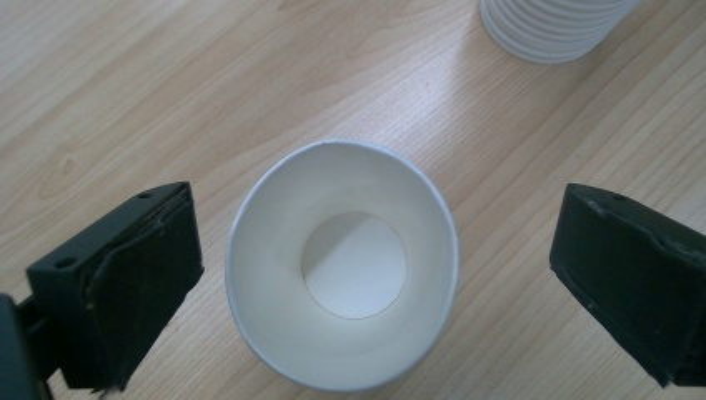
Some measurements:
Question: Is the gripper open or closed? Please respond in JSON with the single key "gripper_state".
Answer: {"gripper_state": "open"}

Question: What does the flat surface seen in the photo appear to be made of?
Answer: It appears to be made of wood or a wood-effect material.

Question: How much distance separates the camera from the point at [493, 144]?
Answer: The camera's distance to the point at [493, 144] comes out to 195 millimeters.

Question: What distance separates the single white paper cup at pixel [345, 275] from the camera?
Answer: The picture puts the single white paper cup at pixel [345, 275] at a depth of 186 millimeters.

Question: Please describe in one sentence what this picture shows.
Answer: The picture shows a white, round, cup-like container seen from above between two dark gripper fingers, with a white ridged object partly visible at the top right of a light brown surface.

